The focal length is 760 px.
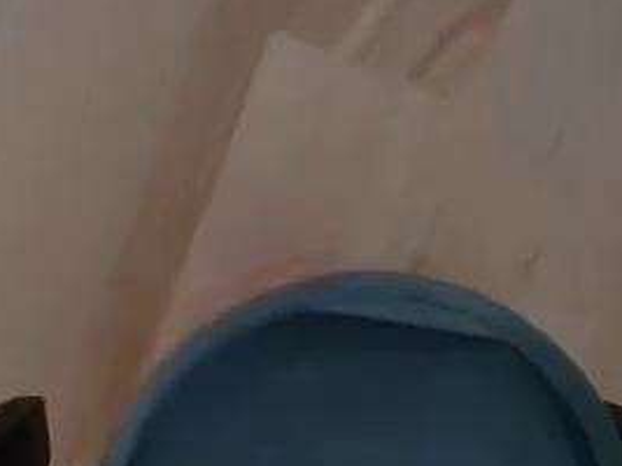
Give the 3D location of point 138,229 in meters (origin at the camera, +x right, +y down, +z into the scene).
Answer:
(-0.039, -0.001, 0.169)

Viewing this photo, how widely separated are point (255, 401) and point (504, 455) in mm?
32

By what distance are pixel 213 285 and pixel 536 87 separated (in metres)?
0.085

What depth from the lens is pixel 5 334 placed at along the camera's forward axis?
0.544ft

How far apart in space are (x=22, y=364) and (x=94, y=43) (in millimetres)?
74

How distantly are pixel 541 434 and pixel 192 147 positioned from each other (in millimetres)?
103

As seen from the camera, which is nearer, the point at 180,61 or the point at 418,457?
the point at 418,457

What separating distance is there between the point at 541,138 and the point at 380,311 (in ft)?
0.323

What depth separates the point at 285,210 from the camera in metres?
0.172

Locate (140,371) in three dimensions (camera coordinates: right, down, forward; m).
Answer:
(-0.039, 0.032, 0.169)

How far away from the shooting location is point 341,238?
0.173 metres

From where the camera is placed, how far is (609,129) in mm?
178

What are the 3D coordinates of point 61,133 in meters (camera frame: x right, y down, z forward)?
(-0.056, -0.022, 0.167)

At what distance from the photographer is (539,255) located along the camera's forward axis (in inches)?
6.97

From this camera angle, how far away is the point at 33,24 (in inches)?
6.54

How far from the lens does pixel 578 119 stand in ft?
0.583

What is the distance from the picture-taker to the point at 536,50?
0.177 meters

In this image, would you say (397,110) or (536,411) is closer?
(536,411)

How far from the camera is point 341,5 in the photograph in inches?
6.80

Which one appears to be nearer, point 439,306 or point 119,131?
point 439,306

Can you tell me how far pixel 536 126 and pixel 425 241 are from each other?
0.117 feet
